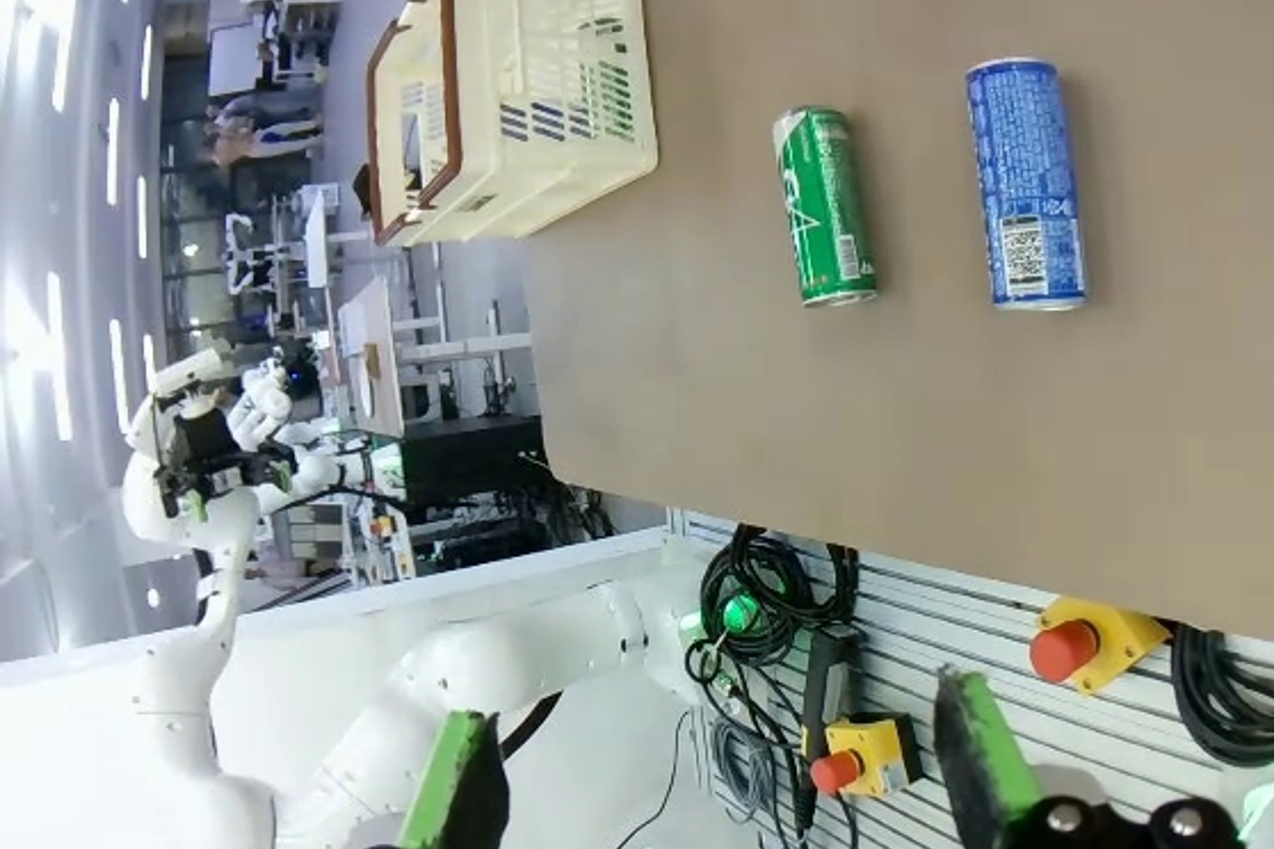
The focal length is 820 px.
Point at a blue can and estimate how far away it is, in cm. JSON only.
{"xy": [1023, 181], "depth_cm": 38.9}
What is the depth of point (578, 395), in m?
1.001
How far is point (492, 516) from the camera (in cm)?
358.8
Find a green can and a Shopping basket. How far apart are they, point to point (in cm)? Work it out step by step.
Green can: pixel (827, 206), depth ≈ 52.1 cm
Shopping basket: pixel (523, 81), depth ≈ 66.8 cm
Offset in the image plane ≈ 30.8 cm
Depth offset = 66.8 - 52.1 = 14.7 cm
Distance = √(offset in the image plane² + depth offset²) = √(30.8² + 14.7²) = 34.1 cm
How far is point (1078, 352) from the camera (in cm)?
43.5
